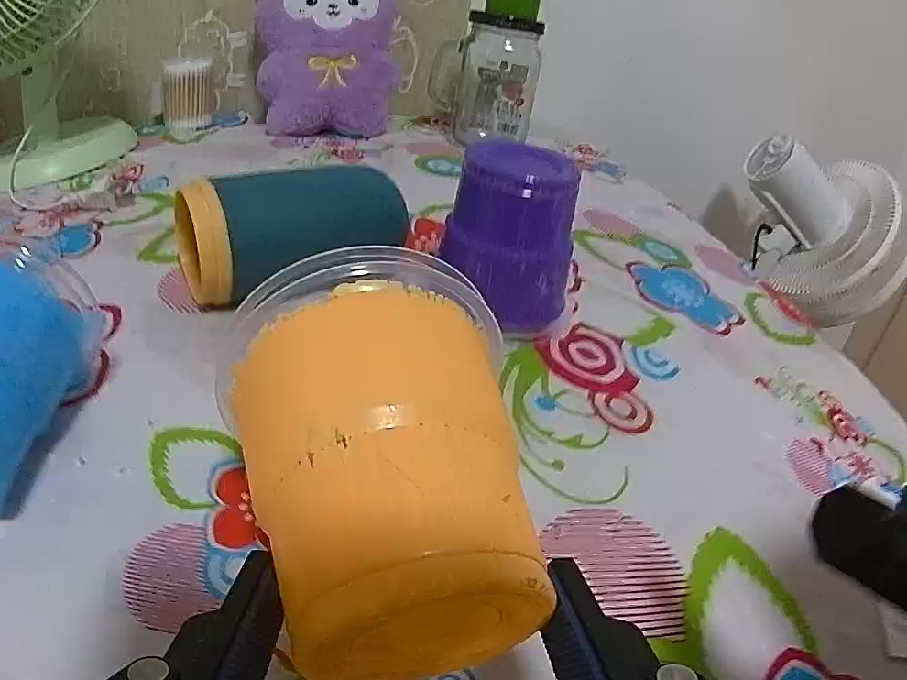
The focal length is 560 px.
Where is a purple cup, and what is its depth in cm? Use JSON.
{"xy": [510, 223], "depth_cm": 22.5}
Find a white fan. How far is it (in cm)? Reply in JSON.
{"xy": [846, 214], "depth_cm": 56.5}
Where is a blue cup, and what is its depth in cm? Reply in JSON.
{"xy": [1, 346], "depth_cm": 14.6}
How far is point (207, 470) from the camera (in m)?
0.186
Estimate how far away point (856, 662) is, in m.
0.144
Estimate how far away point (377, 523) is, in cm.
9.1
